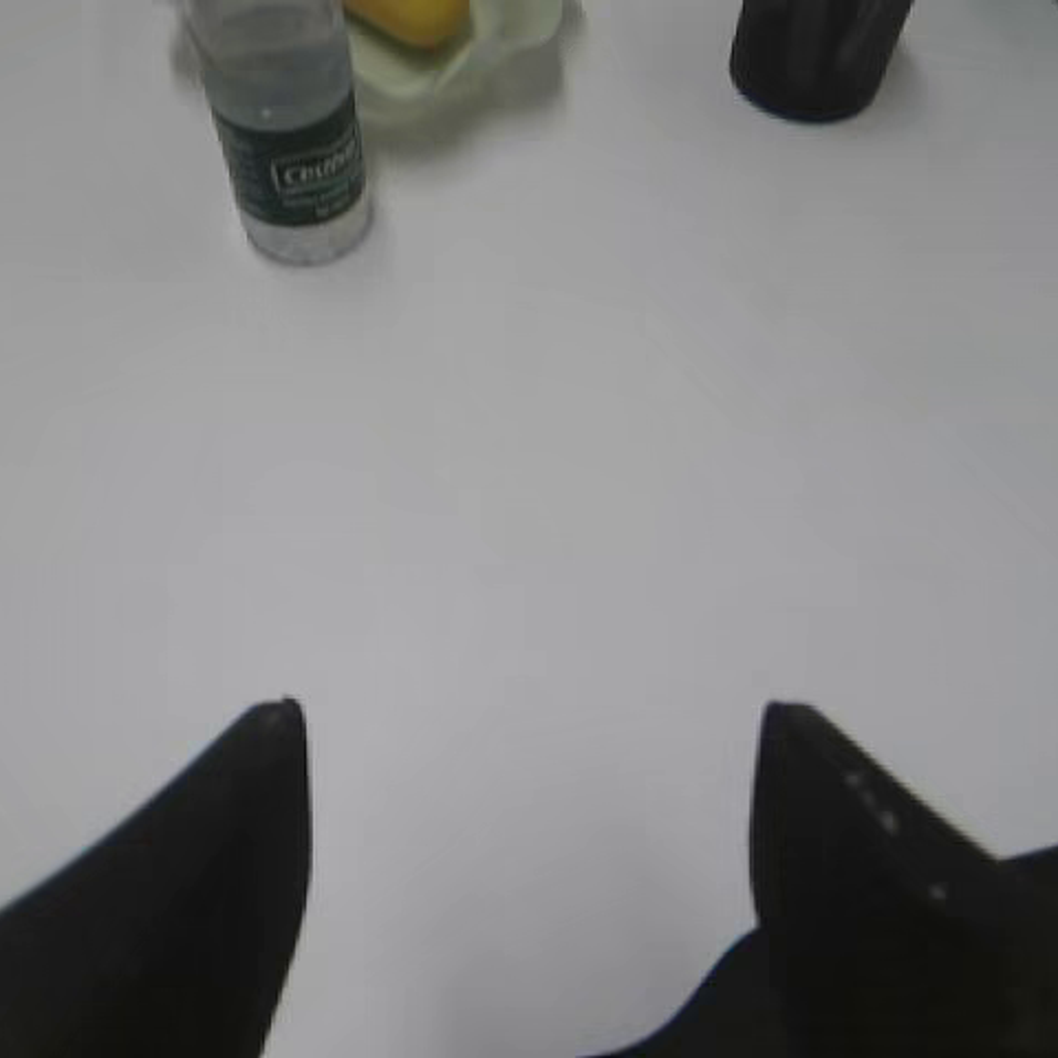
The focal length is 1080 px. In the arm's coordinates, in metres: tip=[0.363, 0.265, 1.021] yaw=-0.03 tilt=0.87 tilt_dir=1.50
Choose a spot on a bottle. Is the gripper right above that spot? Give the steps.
Bottle: at (289, 133)
Going straight down, the gripper lands at: (475, 982)
Gap right in the picture ~ -0.080 m
Gap up in the picture ~ 0.299 m
Picture right, in the arm's axes = (cos(yaw), sin(yaw)) = (cos(-0.03), sin(-0.03)) = (1.000, -0.030)
Picture up, in the arm's axes = (-sin(yaw), cos(yaw)) = (0.030, 1.000)
Move = gap right * picture right + gap up * picture up = -0.080 * (1.000, -0.030) + 0.299 * (0.030, 1.000) = (-0.071, 0.301) m
Target = tip + move = (0.363, 0.265) + (-0.071, 0.301) = (0.292, 0.566) m
Length of the move = sqrt((-0.071)**2 + 0.301**2) = 0.309 m
Lined up (within 0.02 m)? 0.309 >= 0.02, so no
